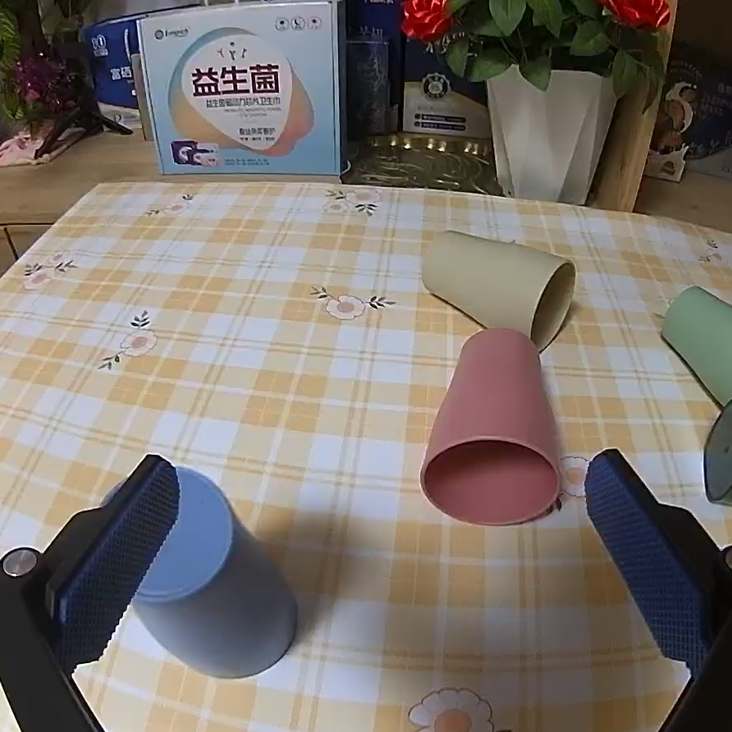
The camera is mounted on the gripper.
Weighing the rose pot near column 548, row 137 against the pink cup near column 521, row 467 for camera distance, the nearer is the pink cup.
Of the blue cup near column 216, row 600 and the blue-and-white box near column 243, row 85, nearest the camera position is the blue cup.
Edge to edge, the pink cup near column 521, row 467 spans 62mm.
